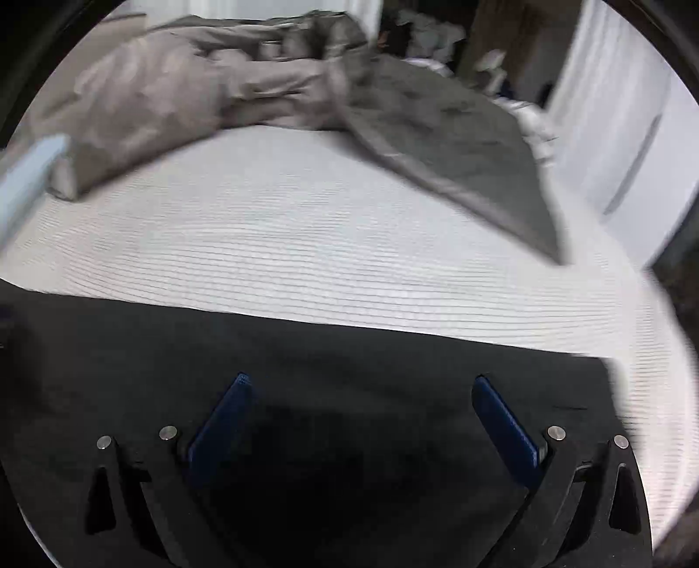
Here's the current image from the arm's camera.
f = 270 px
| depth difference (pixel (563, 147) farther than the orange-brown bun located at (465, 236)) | not in this picture |
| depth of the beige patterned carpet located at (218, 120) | beige patterned carpet not visible |
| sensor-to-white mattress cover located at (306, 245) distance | 269 millimeters |
